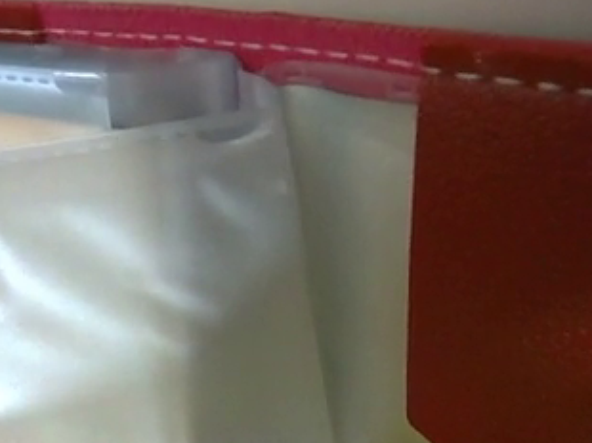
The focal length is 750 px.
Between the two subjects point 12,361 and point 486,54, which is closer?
point 486,54

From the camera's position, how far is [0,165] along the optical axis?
0.084 m

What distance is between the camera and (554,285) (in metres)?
0.067

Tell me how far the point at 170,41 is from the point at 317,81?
16 mm

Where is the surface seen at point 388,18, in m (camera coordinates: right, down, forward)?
(0.008, -0.017, 0.064)

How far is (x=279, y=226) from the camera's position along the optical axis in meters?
0.077

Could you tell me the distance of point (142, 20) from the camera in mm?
74

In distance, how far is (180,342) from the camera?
8.9cm

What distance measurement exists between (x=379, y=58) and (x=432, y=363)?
0.031m

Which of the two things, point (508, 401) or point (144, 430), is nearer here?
point (508, 401)

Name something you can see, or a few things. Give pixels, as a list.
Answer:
- clear sleeve [69, 335]

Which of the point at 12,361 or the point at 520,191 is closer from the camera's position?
the point at 520,191

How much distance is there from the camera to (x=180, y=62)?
0.073 metres

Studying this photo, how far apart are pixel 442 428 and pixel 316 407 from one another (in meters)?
0.015

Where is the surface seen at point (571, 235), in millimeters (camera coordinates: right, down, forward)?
(23, 1, 64)

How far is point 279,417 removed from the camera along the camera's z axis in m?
0.090

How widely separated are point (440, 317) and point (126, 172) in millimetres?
36

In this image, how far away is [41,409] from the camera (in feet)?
0.340
